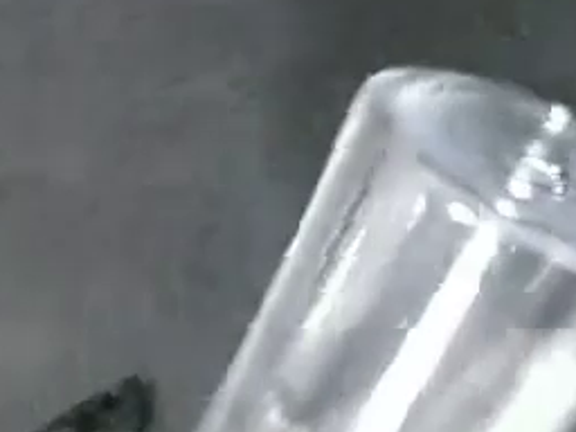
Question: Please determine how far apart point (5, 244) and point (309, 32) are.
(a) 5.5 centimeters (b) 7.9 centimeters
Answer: a

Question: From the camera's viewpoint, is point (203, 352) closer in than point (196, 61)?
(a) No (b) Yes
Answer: a

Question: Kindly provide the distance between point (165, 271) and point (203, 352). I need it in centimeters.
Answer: 1.6 centimeters

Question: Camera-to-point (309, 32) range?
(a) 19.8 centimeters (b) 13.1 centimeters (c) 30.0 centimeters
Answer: b

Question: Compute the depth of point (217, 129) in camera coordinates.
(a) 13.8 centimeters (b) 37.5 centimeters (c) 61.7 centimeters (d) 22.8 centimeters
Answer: a

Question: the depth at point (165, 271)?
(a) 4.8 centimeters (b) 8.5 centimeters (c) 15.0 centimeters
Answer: c

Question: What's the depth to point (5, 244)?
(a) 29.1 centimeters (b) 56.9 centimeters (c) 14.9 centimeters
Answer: c

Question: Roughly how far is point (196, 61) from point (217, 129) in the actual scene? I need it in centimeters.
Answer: 1.0 centimeters

